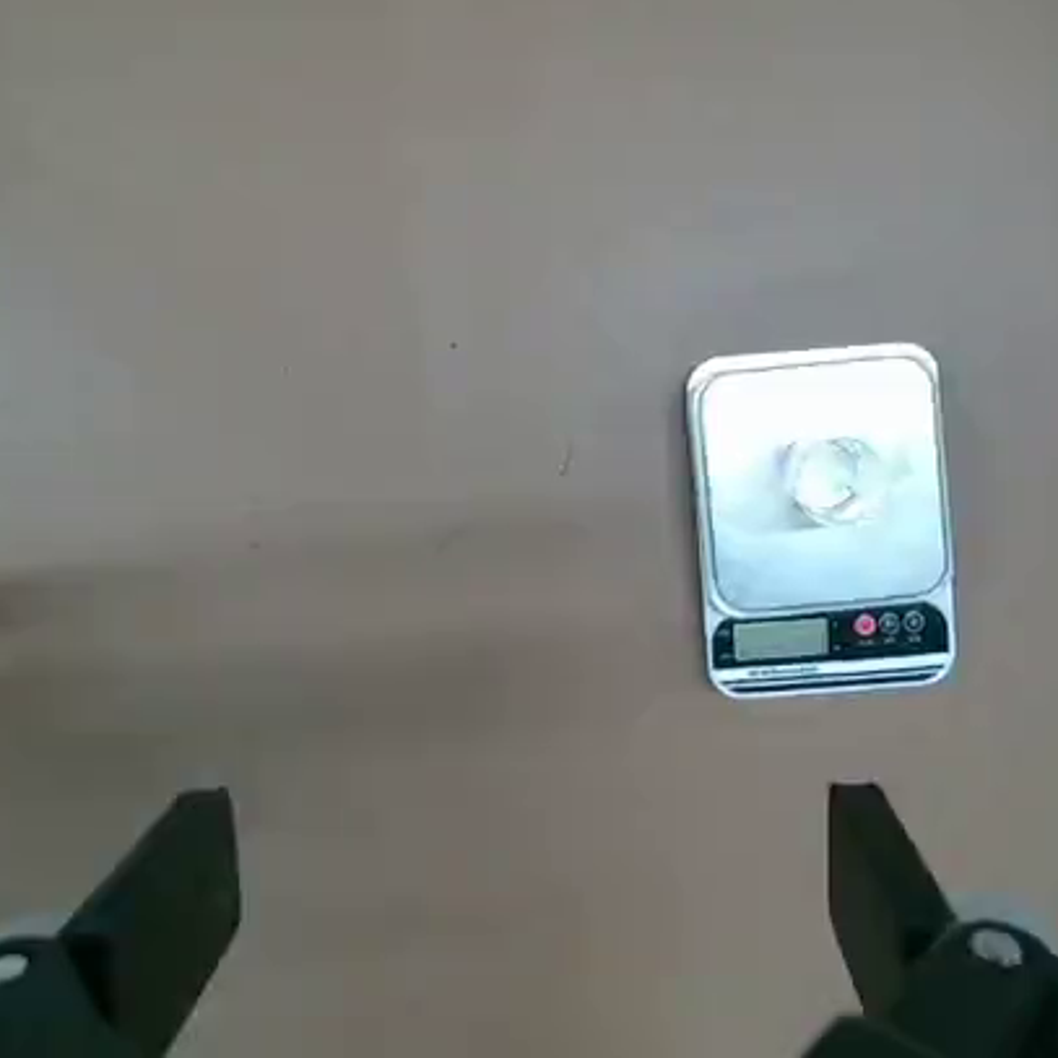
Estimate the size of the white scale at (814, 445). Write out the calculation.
Real span ~ 20.1 cm
Opposite edges: (809, 353), (835, 689)
Apparent span = sqrt((835 - 809)**2 + (689 - 353)**2) = 337 px
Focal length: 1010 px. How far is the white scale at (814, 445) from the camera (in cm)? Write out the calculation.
Depth = focal length * real span / apparent span = 1010 * 20.1 / 337 = 60.2 cm
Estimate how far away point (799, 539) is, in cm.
58.5
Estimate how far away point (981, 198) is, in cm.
60.2
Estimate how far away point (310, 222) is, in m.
0.610
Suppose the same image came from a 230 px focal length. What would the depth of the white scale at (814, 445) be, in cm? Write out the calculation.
Depth = focal length * real span / apparent span = 230 * 20.1 / 337 = 13.7 cm
